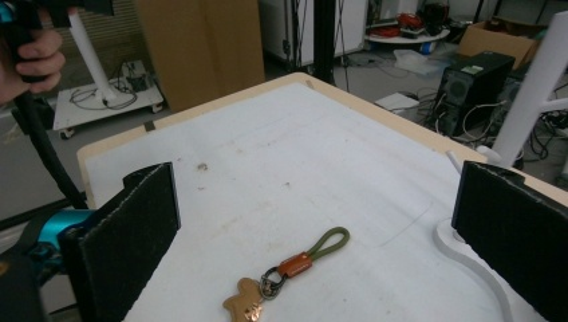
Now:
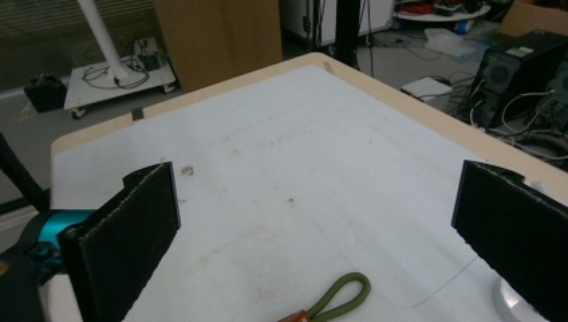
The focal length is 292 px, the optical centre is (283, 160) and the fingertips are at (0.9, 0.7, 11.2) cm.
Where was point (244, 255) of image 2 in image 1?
[255, 222]
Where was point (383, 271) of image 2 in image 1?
[358, 226]
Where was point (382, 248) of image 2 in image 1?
[357, 212]
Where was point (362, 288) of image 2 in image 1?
[344, 236]
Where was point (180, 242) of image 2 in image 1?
[204, 216]
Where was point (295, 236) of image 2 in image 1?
[293, 207]
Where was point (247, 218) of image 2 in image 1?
[255, 197]
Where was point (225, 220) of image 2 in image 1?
[238, 200]
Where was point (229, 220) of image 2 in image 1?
[241, 200]
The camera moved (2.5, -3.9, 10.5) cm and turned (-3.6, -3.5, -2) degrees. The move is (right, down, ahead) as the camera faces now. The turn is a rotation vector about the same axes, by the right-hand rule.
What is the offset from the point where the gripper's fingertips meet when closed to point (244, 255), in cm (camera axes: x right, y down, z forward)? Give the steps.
Match in image 1: (255, 222)
Lens distortion: small
Without the rotation = (255, 222) rotated by (3.6, 3.5, 2) degrees = (271, 202)
Shift in y = 202 − 255 = -53 px
Pixels from centre = 202 − 160 = 42 px
Depth = (focal length × move down − pixels from centre × move ahead) ÷ shift = (292 × (-3.9) − 42 × 10.5) ÷ (-53) = (-1138.8 − 441) ÷ (-53) = -1579.8 ÷ (-53) = 29.8 cm
Right of the camera = (x − centre x) × depth ÷ focal length = (244 − 283) × 29.8 ÷ 292 = -4.0 cm
Down from the camera = (y − centre y) × depth ÷ focal length = (255 − 160) × 29.8 ÷ 292 = 9.7 cm
From the fingertips = (right, down, depth) − fingertips = (-4.0, 9.7, 29.8) − (0.9, 0.7, 11.2) = (-4.9, 9.0, 18.6) cm
Between the fingers? no
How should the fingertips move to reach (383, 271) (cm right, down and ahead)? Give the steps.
Match in image 1: (358, 226)
Lens distortion: small
Without the rotation = (358, 226) rotated by (3.6, 3.5, 2) degrees = (374, 211)
Shift in y = 211 − 271 = -60 px
Pixels from centre = 211 − 160 = 51 px
Depth = (focal length × move down − pixels from centre × move ahead) ÷ shift = (292 × (-3.9) − 51 × 10.5) ÷ (-60) = (-1138.8 − 535.5) ÷ (-60) = -1674.3 ÷ (-60) = 27.9 cm
Right of the camera = (x − centre x) × depth ÷ focal length = (383 − 283) × 27.9 ÷ 292 = 9.6 cm
Down from the camera = (y − centre y) × depth ÷ focal length = (271 − 160) × 27.9 ÷ 292 = 10.6 cm
From the fingertips = (right, down, depth) − fingertips = (9.6, 10.6, 27.9) − (0.9, 0.7, 11.2) = (8.7, 9.9, 16.7) cm
Between the fingers? no
